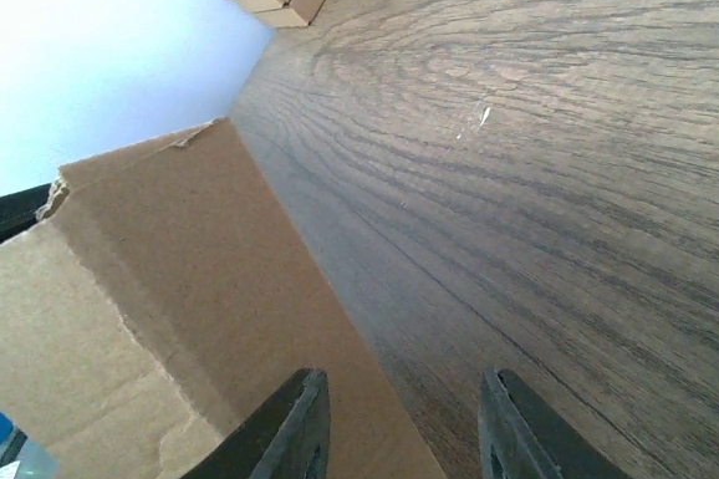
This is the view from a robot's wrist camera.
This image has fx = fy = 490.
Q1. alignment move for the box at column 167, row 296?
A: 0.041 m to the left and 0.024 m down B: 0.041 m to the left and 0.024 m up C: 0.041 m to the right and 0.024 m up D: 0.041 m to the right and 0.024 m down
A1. B: 0.041 m to the left and 0.024 m up

